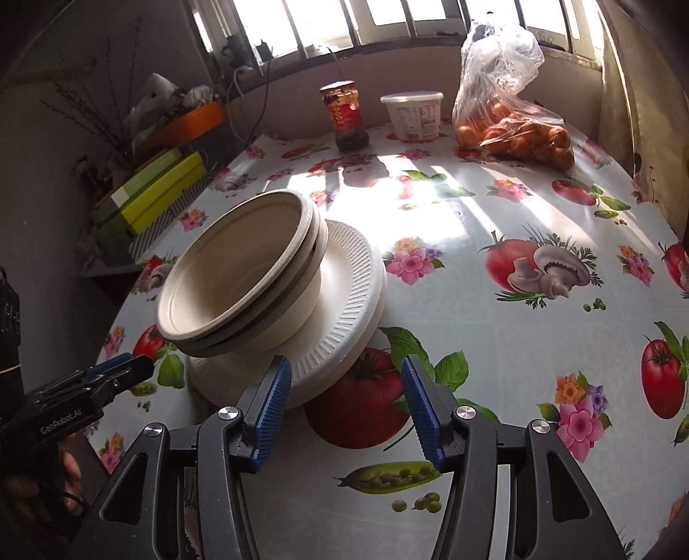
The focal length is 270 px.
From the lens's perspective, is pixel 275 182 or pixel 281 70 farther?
pixel 281 70

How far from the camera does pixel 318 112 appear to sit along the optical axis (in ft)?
1.897

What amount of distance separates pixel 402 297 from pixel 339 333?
68 millimetres

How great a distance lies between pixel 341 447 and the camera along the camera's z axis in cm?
13.5

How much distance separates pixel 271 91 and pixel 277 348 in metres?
0.717

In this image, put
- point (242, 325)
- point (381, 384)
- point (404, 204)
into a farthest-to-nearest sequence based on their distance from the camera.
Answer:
point (404, 204)
point (381, 384)
point (242, 325)

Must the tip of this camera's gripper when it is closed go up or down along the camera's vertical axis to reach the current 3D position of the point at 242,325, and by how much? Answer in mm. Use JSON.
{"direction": "up", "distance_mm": 22}

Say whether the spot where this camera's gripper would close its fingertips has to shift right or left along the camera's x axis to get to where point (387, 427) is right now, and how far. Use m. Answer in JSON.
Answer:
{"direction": "right", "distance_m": 0.024}

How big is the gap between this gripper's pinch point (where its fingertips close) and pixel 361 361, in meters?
0.044

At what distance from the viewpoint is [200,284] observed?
0.192 meters

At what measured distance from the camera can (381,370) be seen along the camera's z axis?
16.2 cm

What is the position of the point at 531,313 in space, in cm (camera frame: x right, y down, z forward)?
(13.4, 1.5, 15.4)

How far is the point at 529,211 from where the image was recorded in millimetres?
222

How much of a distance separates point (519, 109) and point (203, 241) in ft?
1.595

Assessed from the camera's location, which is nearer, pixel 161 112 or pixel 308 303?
pixel 308 303

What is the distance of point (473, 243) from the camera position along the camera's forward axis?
0.213 m

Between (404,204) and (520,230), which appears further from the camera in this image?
(404,204)

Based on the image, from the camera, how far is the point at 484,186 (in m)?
0.271

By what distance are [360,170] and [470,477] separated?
15.71 inches

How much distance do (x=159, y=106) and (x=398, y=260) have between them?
82.6 centimetres

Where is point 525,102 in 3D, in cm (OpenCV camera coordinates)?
(29.7, -31.2, 27.1)

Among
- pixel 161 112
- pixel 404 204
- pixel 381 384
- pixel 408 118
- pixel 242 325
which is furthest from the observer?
pixel 161 112

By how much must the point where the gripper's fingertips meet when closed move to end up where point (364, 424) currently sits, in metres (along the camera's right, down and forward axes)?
(0.011, 0.041, 0.012)

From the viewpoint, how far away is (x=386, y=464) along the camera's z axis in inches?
4.82

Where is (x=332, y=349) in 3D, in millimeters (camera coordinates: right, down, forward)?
(-6, 31, 145)

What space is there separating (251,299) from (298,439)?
9.3 cm

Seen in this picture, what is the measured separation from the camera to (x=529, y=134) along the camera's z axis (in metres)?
0.265
